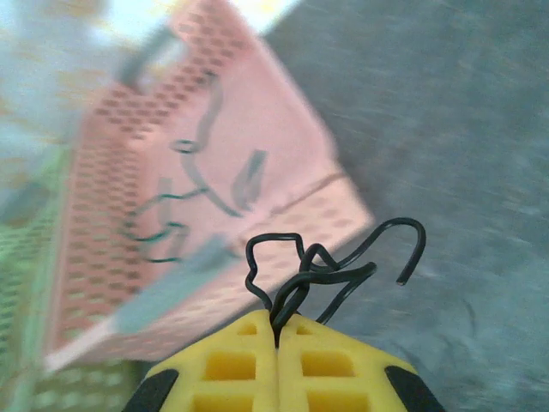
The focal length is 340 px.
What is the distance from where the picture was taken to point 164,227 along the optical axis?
321mm

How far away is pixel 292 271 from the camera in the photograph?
8.11 inches

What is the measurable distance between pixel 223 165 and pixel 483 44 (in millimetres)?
220

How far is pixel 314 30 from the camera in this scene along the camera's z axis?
336mm

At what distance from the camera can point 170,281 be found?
159mm

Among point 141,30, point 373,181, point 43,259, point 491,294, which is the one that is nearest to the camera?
point 491,294

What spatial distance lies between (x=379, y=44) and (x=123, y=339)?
28.4 cm

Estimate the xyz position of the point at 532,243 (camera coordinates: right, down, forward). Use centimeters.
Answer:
(12.0, 1.9, 15.7)

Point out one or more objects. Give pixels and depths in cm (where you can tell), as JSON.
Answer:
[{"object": "dark green cable", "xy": [199, 178]}, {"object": "pink basket", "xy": [283, 129], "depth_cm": 28.8}]

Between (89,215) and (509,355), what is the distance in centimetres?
31.1

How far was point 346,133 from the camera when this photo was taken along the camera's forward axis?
0.827 feet

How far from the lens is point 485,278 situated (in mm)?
162

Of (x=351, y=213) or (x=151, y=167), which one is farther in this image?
(x=151, y=167)

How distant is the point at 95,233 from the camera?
0.286 metres

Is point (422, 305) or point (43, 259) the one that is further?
point (43, 259)

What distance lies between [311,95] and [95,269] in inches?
9.04

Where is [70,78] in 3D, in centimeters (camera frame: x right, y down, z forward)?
(-22.2, -13.3, 35.5)

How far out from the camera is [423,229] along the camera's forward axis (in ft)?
0.610
